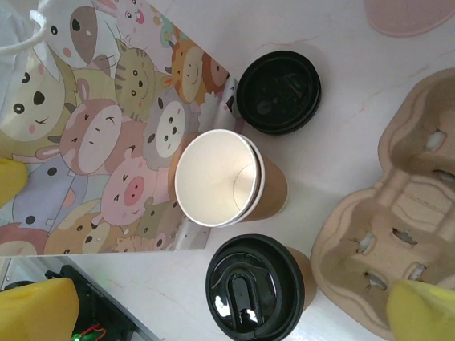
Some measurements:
The gap between the jaw tips and the black lid at (255, 285) is about 0.156 m.
